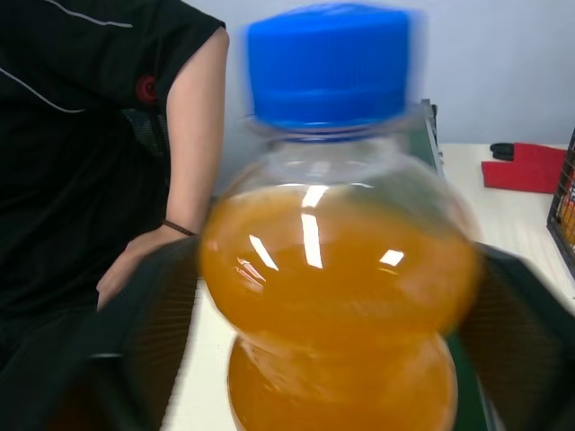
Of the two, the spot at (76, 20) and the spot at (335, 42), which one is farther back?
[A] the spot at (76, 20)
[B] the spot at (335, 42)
A

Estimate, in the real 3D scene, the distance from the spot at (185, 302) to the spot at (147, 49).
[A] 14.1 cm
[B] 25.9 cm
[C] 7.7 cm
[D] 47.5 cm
D

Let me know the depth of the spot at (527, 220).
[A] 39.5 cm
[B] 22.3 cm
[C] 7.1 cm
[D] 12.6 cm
A

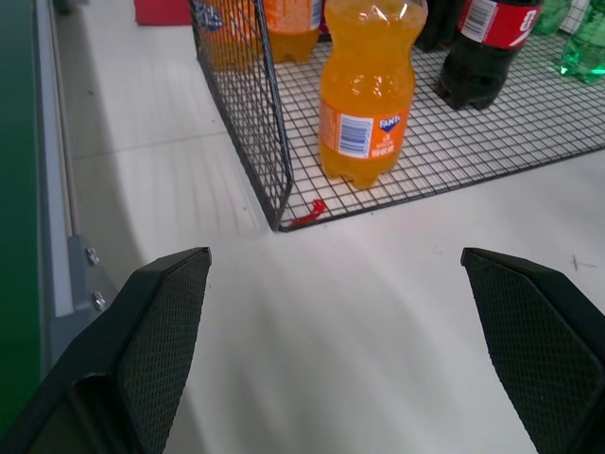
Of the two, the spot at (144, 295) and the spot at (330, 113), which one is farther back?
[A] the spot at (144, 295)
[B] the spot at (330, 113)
B

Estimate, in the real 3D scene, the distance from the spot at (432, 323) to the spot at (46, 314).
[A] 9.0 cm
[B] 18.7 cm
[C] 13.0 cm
B

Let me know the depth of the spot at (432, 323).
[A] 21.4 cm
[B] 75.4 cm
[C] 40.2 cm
A

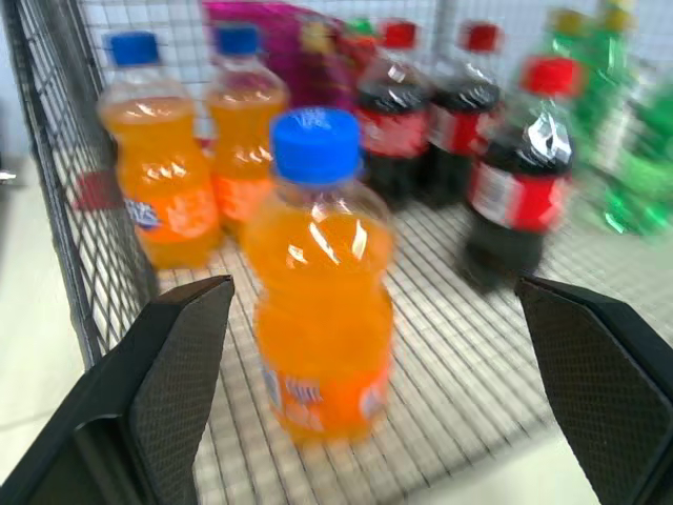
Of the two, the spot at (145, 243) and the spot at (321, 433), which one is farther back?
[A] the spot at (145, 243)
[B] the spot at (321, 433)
A

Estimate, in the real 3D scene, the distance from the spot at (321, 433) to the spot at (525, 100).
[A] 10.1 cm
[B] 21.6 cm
B

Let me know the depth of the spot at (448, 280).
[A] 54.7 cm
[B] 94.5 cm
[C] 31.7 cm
C

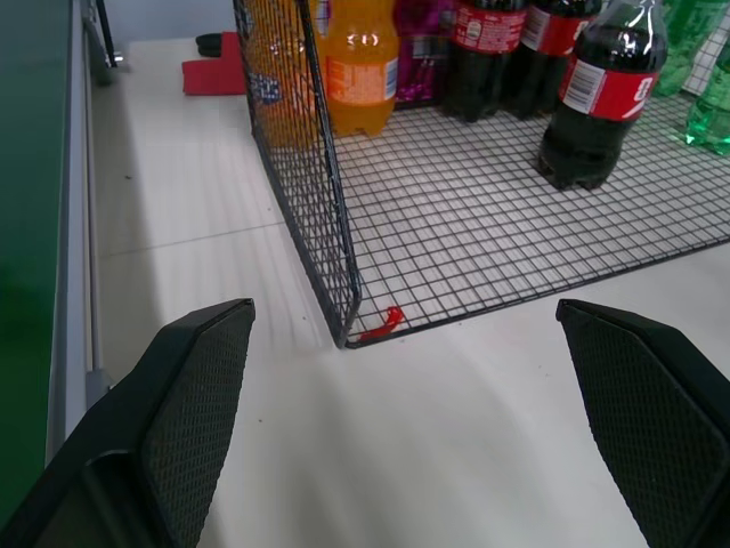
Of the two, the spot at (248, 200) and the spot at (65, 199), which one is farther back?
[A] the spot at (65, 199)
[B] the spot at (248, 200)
B

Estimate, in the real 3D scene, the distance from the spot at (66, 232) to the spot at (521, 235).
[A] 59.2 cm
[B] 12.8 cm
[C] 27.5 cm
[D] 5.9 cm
C

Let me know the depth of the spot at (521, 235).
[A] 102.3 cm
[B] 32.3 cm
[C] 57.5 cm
B

